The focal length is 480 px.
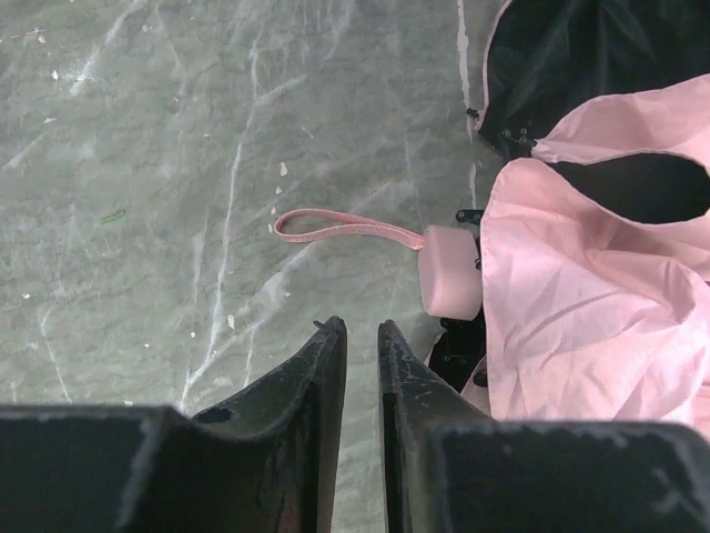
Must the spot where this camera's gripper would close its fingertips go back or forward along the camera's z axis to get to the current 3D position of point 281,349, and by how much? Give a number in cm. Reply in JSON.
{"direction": "forward", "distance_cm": 10.7}

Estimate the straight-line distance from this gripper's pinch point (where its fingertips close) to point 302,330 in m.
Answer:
0.113

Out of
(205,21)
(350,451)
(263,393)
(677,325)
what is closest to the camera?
(263,393)

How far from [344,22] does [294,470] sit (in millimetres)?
231

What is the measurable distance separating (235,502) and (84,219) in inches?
8.83

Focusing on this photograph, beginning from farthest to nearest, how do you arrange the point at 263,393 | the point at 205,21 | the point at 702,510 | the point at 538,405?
the point at 205,21 → the point at 538,405 → the point at 263,393 → the point at 702,510

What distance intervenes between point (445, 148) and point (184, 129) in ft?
0.435

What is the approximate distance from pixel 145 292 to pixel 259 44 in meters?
0.135

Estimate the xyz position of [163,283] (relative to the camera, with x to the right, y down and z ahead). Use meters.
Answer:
(-0.096, 0.009, 0.245)

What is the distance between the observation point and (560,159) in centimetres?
16.6

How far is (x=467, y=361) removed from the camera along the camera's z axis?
0.806 ft

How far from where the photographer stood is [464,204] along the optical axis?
0.261 m

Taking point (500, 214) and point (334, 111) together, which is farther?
point (334, 111)

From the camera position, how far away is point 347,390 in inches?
10.39

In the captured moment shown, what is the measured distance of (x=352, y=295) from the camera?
0.847 ft

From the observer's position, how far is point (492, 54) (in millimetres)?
251

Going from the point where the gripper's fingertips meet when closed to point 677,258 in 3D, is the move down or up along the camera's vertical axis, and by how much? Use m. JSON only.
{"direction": "up", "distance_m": 0.021}

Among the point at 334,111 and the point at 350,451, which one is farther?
the point at 350,451

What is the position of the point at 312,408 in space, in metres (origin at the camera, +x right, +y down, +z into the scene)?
(-0.007, 0.024, 0.083)

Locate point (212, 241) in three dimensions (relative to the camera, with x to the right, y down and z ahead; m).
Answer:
(-0.072, -0.013, 0.246)

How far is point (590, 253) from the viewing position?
0.162 m

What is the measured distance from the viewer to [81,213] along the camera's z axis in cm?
23.6

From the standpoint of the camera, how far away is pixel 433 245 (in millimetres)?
206

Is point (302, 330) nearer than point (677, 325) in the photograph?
No

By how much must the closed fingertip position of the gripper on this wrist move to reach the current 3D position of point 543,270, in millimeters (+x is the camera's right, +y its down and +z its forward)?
(61, -17, 8)

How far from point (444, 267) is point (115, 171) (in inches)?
6.44

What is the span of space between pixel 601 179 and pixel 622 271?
0.103 ft
